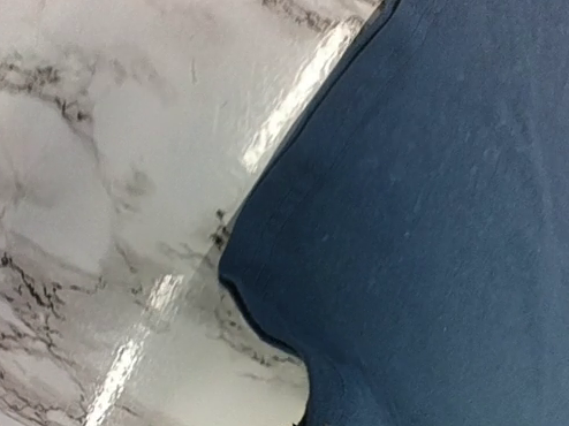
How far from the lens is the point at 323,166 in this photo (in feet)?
0.508

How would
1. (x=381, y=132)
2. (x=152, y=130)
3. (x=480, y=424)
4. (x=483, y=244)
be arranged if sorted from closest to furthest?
1. (x=152, y=130)
2. (x=381, y=132)
3. (x=483, y=244)
4. (x=480, y=424)

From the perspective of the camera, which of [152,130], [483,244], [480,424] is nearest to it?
[152,130]

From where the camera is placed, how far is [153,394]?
161 millimetres

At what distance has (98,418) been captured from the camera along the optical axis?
15.7cm

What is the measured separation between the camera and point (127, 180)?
0.137m

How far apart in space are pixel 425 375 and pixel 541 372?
12.9 cm

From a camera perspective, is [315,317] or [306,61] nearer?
[306,61]

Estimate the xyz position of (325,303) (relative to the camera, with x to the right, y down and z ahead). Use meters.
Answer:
(0.018, 0.041, 0.171)

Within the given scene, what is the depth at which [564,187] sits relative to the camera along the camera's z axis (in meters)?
0.195

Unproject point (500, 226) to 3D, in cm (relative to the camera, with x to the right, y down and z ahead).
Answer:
(11.6, 0.5, 18.6)

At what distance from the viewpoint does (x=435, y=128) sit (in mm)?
163

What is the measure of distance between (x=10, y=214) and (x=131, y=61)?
2.95 inches

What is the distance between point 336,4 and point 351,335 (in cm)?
14.9

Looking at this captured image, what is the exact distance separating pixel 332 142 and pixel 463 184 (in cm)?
7.1

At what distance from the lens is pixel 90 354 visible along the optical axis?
0.487ft

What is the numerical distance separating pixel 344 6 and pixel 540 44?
0.116 m

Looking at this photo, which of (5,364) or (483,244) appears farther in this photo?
(483,244)

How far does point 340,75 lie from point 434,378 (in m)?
0.177

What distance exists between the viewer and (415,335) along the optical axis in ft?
0.626

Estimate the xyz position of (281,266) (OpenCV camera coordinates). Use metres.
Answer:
(-0.001, 0.022, 0.162)

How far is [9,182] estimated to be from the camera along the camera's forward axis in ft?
0.408

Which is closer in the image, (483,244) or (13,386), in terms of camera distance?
(13,386)
